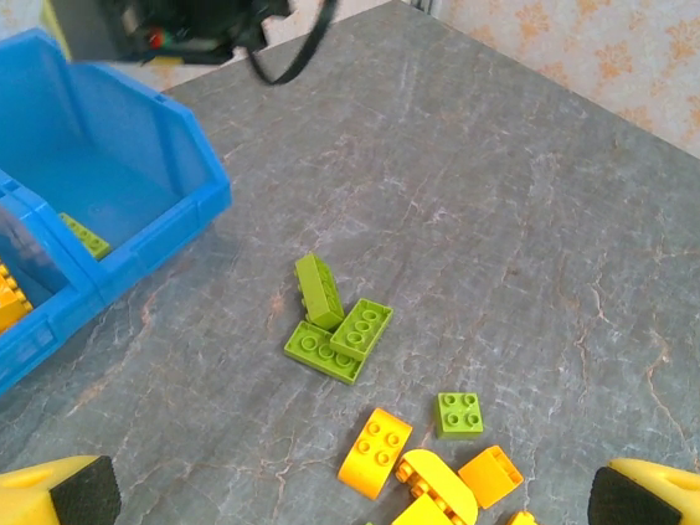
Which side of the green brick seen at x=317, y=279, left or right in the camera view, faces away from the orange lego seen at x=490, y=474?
left

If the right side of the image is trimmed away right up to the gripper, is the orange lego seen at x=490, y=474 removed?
yes

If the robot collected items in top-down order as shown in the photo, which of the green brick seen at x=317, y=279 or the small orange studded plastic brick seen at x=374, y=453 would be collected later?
the small orange studded plastic brick

